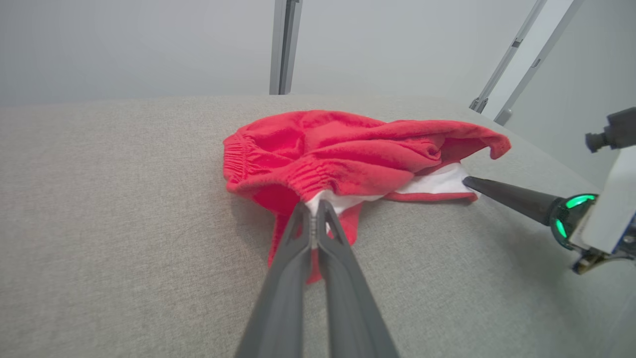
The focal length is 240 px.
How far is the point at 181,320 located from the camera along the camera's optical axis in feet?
0.44

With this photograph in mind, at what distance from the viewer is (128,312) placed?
131 millimetres

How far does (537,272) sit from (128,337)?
1.035ft

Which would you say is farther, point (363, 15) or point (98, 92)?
point (363, 15)

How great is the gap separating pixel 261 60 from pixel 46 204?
1.830ft

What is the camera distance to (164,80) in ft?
1.76

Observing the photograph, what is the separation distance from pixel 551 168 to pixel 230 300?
19.97 inches

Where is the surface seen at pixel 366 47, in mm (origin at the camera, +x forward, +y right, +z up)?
(718, 146, 419)

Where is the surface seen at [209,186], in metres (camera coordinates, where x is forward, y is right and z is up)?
(0.204, -0.089, 0.002)

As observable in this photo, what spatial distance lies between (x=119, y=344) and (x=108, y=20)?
0.57 meters

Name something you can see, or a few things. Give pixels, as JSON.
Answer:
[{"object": "garment", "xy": [348, 148]}]

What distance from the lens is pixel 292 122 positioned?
9.75 inches

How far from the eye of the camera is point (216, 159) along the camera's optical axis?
0.23 meters

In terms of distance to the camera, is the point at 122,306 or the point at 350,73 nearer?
the point at 122,306

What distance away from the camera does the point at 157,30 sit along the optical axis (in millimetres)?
473

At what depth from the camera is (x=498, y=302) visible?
187 mm

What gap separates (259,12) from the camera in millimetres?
537

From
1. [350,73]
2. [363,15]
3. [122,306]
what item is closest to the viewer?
[122,306]
